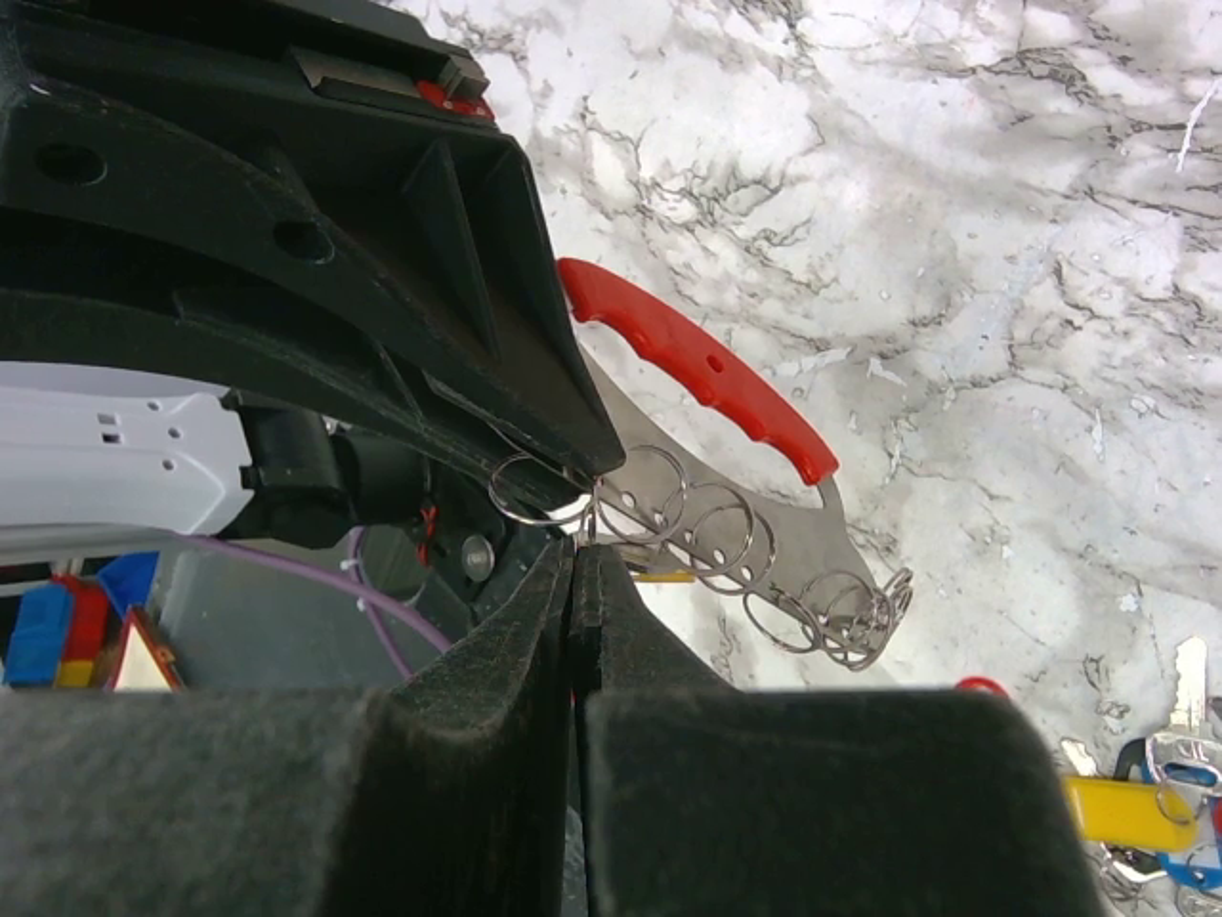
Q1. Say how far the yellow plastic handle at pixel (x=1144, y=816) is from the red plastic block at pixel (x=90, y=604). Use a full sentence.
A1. Going straight from the yellow plastic handle at pixel (x=1144, y=816) to the red plastic block at pixel (x=90, y=604) covers 244.5 cm.

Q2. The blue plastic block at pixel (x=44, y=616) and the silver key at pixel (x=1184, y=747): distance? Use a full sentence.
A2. From the blue plastic block at pixel (x=44, y=616) to the silver key at pixel (x=1184, y=747) it is 245.2 cm.

